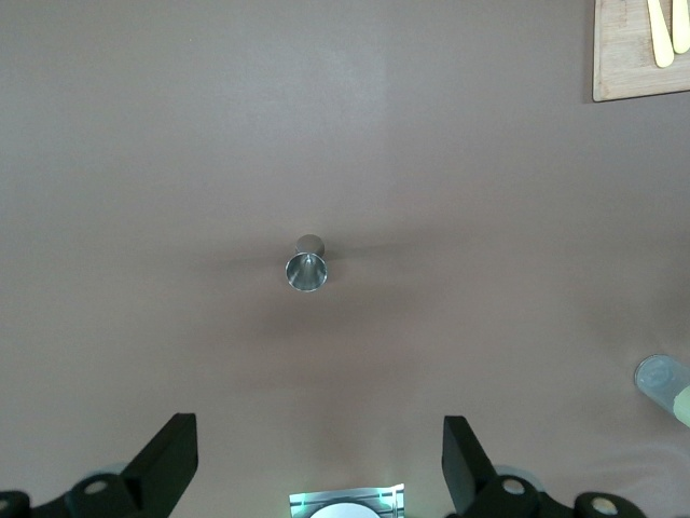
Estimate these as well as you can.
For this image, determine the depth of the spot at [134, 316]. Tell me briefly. Approximately 601 mm.
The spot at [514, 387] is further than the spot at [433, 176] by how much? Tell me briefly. Roughly 102 mm farther from the camera.
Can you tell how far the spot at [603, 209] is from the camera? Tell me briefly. Depth: 603 mm.
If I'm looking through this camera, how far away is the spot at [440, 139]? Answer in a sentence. I'd estimate 562 mm.
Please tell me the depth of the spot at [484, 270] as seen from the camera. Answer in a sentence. The depth is 617 mm.
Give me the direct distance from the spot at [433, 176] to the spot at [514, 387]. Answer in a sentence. That's roughly 371 mm.
